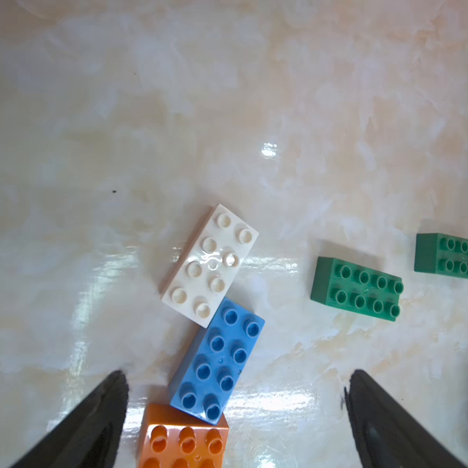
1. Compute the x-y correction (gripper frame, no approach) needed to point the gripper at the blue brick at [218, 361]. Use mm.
13mm left, 48mm down
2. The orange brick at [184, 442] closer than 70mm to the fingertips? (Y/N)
N
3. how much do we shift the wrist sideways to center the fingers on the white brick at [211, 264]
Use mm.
18mm left
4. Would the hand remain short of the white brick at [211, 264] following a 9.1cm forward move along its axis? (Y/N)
N
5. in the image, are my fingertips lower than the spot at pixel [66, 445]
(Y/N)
N
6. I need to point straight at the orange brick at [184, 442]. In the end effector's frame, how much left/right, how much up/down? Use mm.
31mm left, 75mm down
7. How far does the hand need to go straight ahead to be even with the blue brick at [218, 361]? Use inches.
1.8in
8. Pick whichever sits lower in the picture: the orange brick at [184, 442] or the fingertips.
the orange brick at [184, 442]
